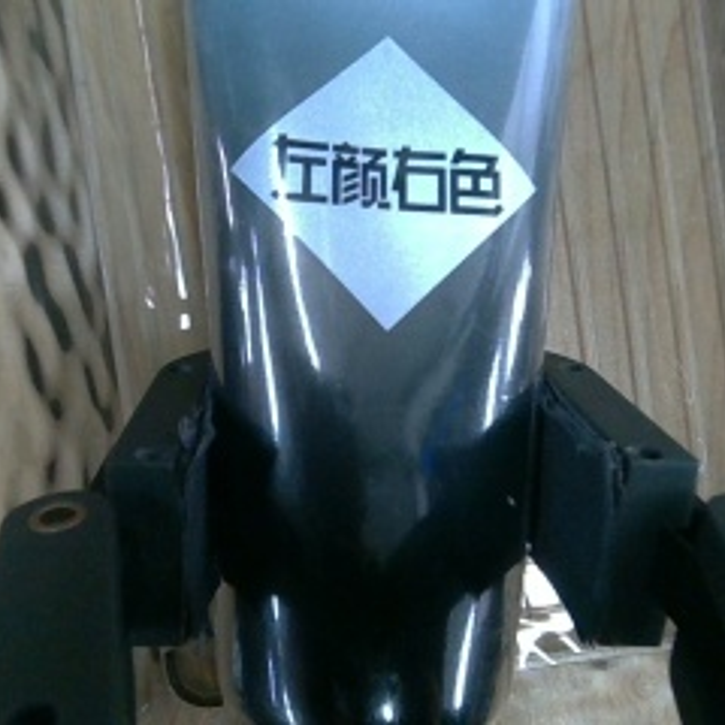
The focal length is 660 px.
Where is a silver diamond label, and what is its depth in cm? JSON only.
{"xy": [391, 185], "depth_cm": 7.2}
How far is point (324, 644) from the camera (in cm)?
7.9
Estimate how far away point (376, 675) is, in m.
0.079
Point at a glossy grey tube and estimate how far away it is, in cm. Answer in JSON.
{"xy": [379, 113], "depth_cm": 7.2}
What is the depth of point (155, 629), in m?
0.073
